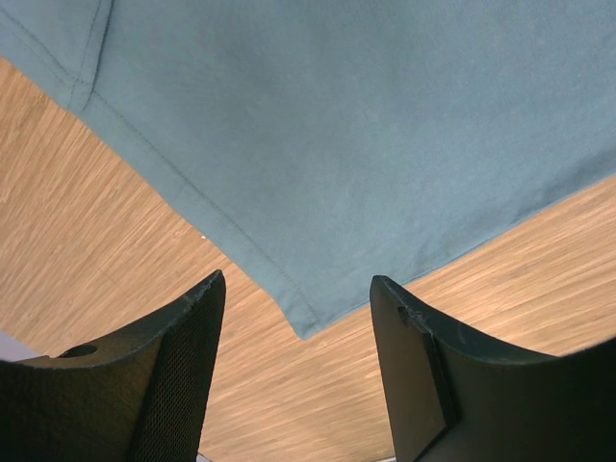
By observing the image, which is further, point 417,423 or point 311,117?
point 311,117

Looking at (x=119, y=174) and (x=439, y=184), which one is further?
(x=119, y=174)

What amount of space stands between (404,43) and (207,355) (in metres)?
0.156

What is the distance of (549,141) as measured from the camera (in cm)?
18.5

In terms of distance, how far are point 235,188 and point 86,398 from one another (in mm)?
188

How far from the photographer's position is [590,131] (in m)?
0.179

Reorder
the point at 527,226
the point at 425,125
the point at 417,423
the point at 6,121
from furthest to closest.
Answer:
the point at 6,121 > the point at 527,226 > the point at 425,125 > the point at 417,423

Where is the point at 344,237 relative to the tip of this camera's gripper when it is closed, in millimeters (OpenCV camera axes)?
(26, -16, 91)

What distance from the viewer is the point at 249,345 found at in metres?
0.322

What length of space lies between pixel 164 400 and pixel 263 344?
243 millimetres

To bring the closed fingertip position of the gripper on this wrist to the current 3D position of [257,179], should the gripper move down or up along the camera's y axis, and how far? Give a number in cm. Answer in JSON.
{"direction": "up", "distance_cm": 5.0}

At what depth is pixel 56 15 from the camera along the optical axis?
0.192 m

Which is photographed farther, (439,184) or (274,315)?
(274,315)

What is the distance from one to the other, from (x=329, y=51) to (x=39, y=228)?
25.5 cm

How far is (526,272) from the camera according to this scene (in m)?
0.231

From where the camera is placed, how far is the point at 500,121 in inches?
7.23

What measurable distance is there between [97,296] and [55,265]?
0.137 ft

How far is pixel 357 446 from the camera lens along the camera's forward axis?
388 millimetres

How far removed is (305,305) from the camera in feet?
0.921

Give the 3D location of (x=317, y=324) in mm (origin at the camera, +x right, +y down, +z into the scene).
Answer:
(6, 70, 290)

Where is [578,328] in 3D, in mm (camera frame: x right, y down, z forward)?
(180, 64, 249)

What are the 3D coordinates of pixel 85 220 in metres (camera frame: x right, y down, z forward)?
(-0.163, -0.009, 0.273)

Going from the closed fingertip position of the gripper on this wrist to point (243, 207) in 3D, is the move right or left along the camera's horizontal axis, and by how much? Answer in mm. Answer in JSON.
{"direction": "left", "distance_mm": 39}

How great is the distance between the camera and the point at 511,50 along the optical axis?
166mm

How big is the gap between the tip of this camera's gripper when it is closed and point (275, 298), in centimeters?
13.8

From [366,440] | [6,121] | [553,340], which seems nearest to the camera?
[6,121]

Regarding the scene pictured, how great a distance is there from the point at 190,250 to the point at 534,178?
221mm
